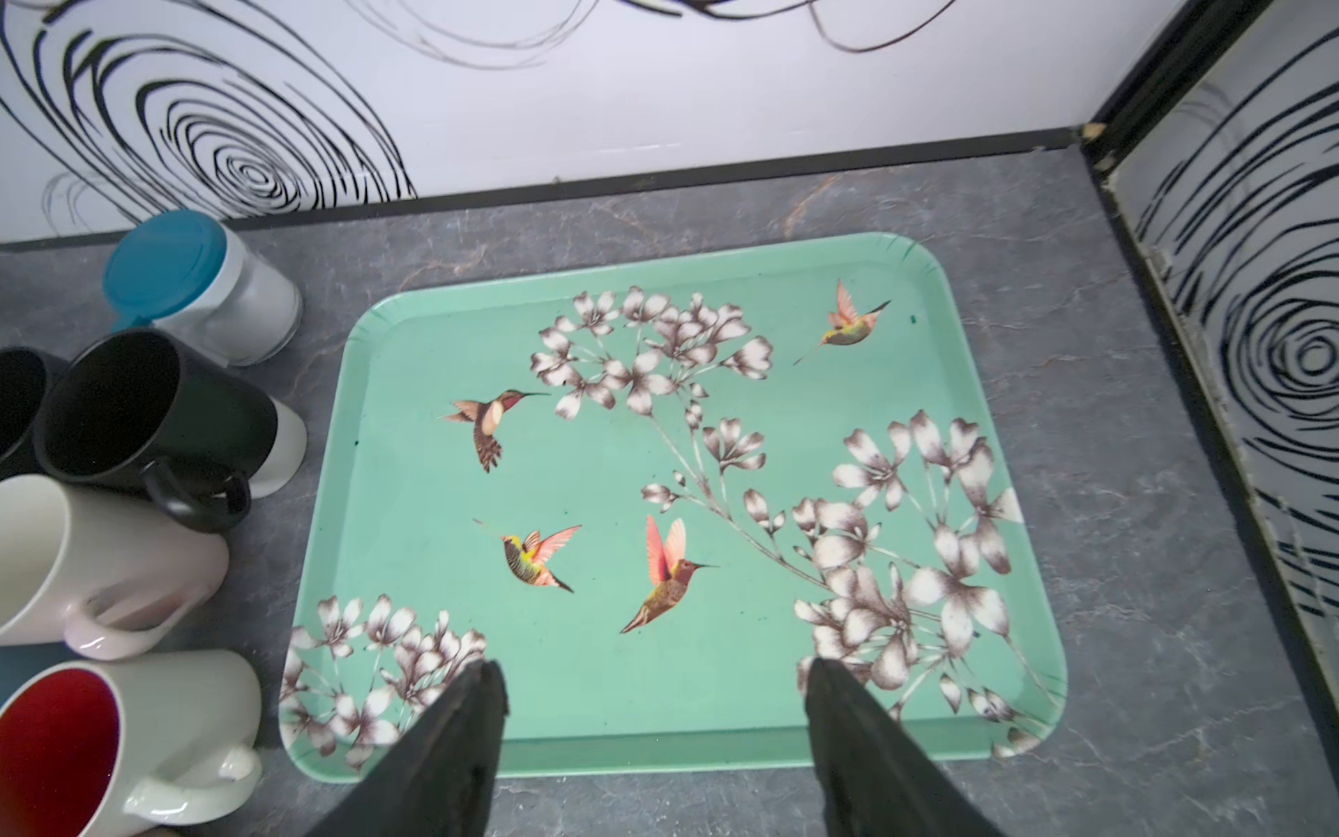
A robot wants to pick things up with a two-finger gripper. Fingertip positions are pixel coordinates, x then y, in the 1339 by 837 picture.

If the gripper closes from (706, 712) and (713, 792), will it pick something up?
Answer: Yes

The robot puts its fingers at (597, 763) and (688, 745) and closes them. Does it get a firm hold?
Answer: No

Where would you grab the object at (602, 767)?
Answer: [[652, 719], [656, 790]]

